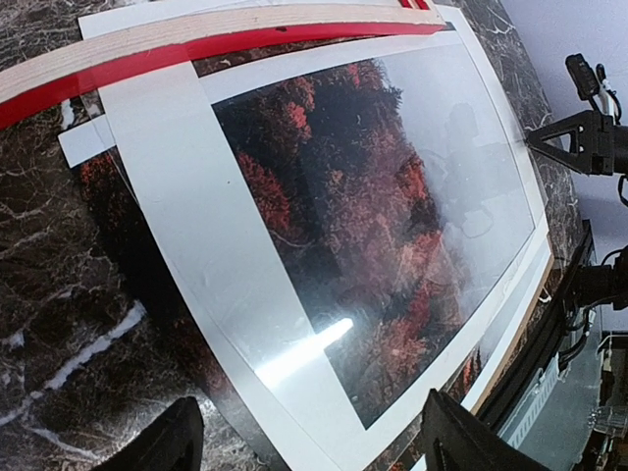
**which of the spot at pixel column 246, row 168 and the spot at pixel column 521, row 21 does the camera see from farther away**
the spot at pixel column 521, row 21

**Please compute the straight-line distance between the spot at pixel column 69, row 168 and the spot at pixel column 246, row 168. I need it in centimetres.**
8.5cm

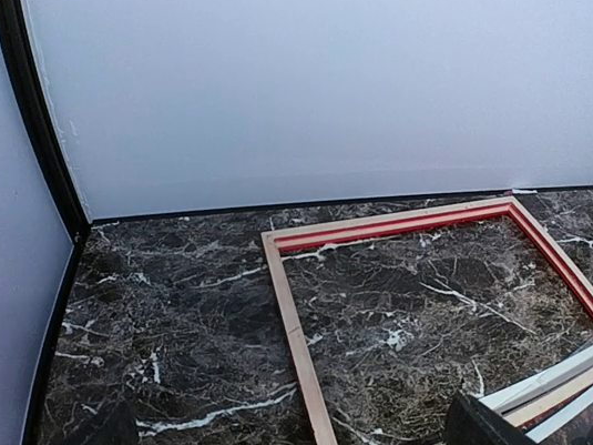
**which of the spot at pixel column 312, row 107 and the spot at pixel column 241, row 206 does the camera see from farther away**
the spot at pixel column 241, row 206

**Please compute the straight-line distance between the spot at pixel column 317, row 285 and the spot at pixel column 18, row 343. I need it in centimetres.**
38.0cm

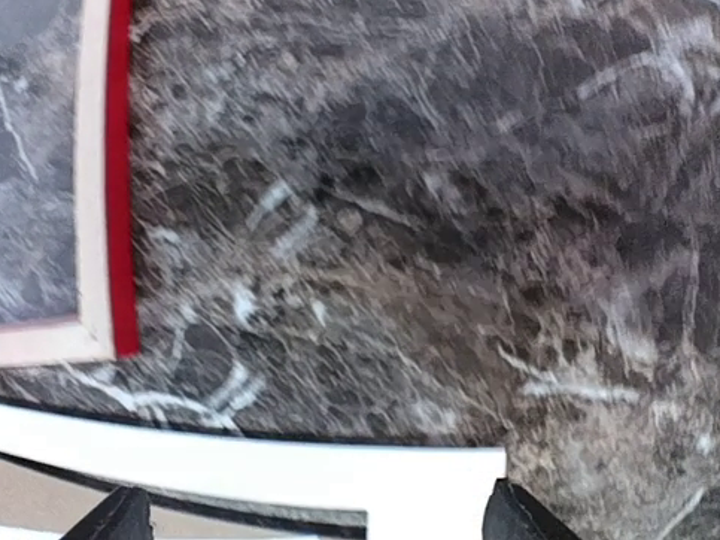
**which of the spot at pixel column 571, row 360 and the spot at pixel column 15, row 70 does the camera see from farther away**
the spot at pixel column 15, row 70

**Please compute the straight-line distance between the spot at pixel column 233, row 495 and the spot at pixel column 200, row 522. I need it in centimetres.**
2.0cm

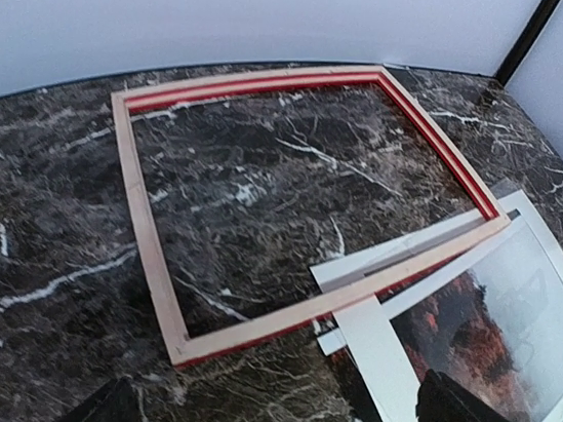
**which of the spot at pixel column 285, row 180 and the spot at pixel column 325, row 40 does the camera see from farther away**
the spot at pixel column 325, row 40

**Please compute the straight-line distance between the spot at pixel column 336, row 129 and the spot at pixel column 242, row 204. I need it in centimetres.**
18.2cm

